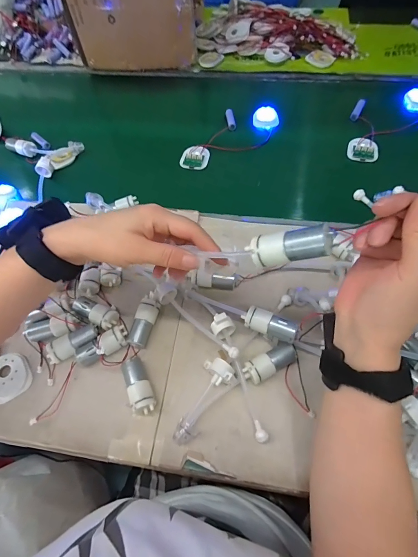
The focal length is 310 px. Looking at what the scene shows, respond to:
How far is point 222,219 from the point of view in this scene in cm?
47.5

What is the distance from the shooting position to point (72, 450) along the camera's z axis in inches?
13.14

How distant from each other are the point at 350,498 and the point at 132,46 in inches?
34.46

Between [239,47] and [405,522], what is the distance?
877 millimetres

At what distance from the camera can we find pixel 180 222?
27.3 centimetres

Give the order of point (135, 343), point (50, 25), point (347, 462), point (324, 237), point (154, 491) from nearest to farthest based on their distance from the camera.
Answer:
1. point (324, 237)
2. point (347, 462)
3. point (135, 343)
4. point (154, 491)
5. point (50, 25)

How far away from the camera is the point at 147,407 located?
1.105 ft

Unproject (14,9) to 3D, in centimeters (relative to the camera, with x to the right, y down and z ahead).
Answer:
(-48.4, -67.1, 76.9)

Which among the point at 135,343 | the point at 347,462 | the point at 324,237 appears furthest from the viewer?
the point at 135,343

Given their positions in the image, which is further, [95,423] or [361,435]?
[95,423]

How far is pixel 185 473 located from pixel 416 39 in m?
0.988

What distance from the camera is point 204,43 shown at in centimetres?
74.3

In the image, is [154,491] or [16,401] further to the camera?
[154,491]

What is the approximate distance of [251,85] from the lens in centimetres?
69.9

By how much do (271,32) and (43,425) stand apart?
2.891 ft

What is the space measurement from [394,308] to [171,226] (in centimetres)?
18.4

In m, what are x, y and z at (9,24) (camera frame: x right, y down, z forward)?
(-0.491, -0.626, 0.758)

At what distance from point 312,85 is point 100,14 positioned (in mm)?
458

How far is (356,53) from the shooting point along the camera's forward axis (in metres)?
0.681

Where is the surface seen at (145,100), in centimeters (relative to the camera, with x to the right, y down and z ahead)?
(-16.7, -46.8, 80.9)

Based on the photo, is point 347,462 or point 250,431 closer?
point 347,462

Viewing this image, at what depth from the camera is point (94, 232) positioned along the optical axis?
263 millimetres

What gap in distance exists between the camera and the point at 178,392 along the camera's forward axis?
361 millimetres
